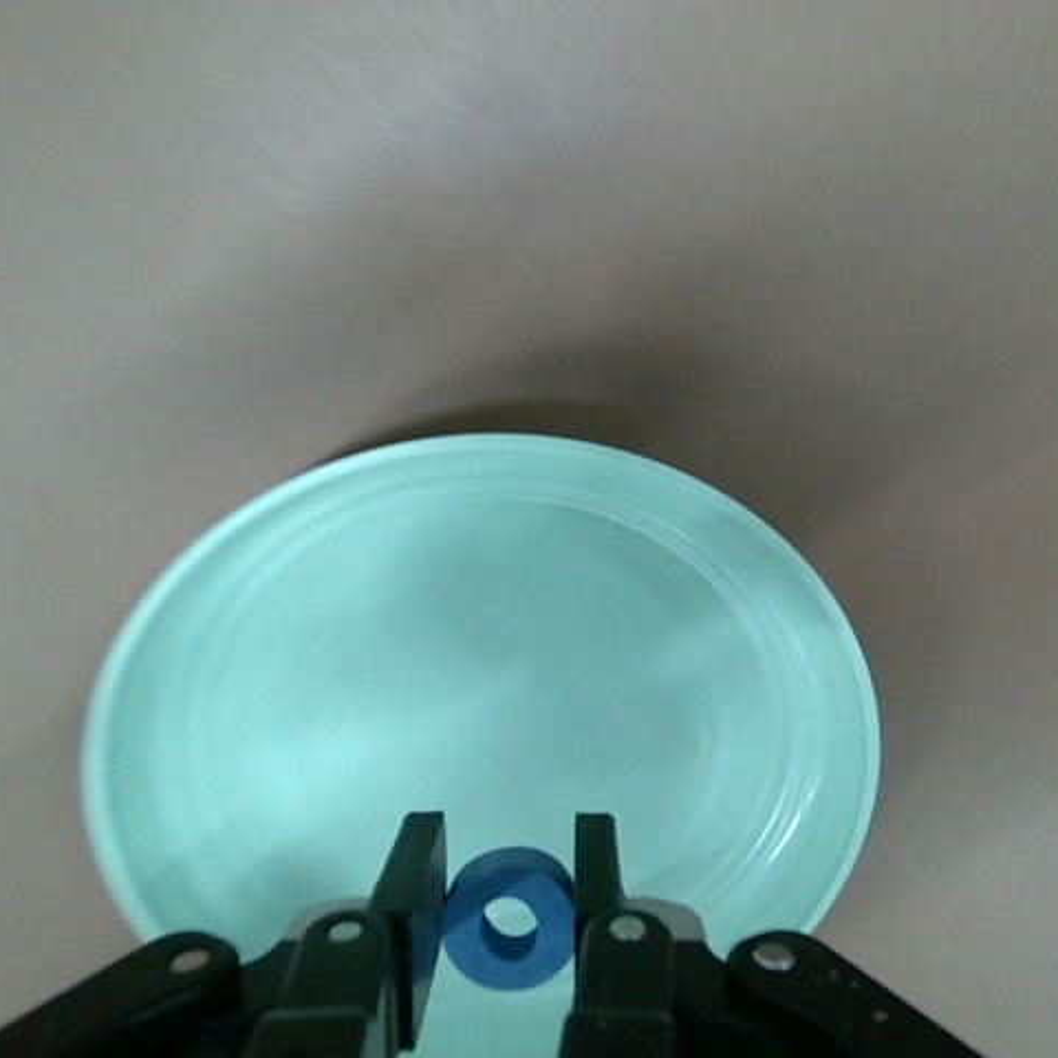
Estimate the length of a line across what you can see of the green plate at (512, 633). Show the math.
Actual size ≈ 18.6 cm
Edges: (93, 696), (871, 693)
Size in pixels = sqrt((871 - 93)^2 + (696 - 693)^2) = 778 px
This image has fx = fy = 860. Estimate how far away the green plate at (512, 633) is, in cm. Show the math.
Depth = focal length * actual size / size in pixels = 860 * 18.6 / 778 = 20.6 cm
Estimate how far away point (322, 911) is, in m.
0.130
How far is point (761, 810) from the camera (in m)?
0.239
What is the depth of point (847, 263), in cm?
19.9
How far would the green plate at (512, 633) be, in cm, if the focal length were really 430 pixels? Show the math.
Depth = focal length * actual size / size in pixels = 430 * 18.6 / 778 = 10.3 cm
